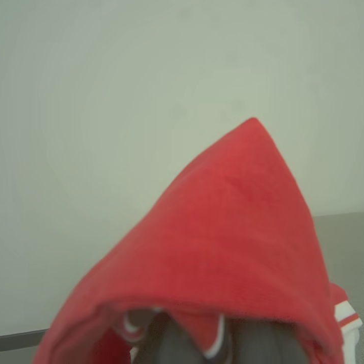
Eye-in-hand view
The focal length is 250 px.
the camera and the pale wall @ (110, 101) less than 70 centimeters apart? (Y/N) Y
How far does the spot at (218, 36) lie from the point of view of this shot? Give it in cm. 49.7 centimeters
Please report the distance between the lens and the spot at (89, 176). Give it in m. 0.566 meters
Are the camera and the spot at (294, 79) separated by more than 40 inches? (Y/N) N
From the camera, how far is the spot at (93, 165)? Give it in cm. 56.1 centimeters
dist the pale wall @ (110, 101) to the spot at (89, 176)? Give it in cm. 15.9 centimeters
